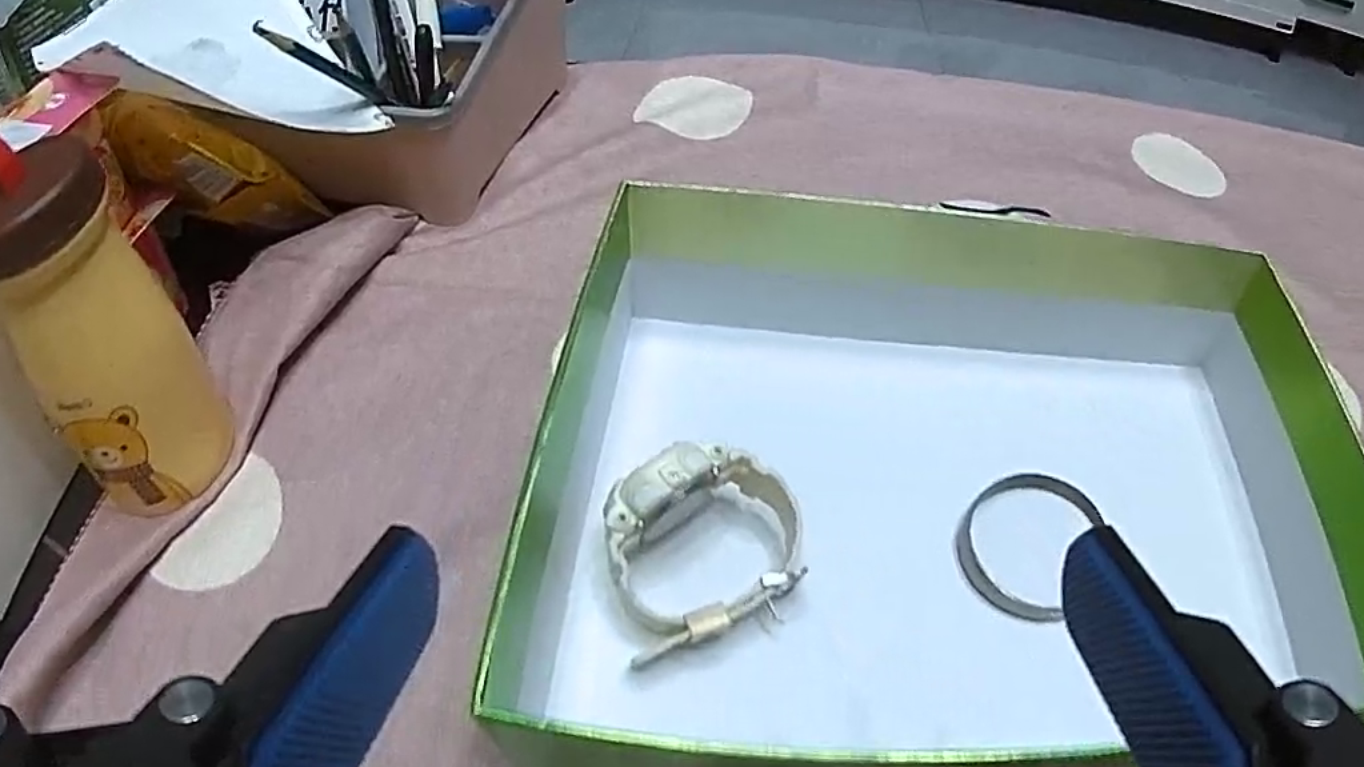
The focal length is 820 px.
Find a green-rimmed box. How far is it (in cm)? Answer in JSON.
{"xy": [898, 358], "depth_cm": 34.4}
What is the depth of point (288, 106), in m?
0.32
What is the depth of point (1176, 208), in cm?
45.3
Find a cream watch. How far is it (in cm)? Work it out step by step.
Position in the image: (683, 479)
Edge pixels: (681, 443), (725, 632)
Span in the image = sqrt((725 - 681)**2 + (632 - 443)**2) = 194 px
Physical span ~ 6.0 cm
Depth = focal length * physical span / span in the image = 820 * 6.0 / 194 = 25.4 cm
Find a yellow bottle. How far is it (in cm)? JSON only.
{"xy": [120, 376], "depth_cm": 22.2}
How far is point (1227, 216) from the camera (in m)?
0.45
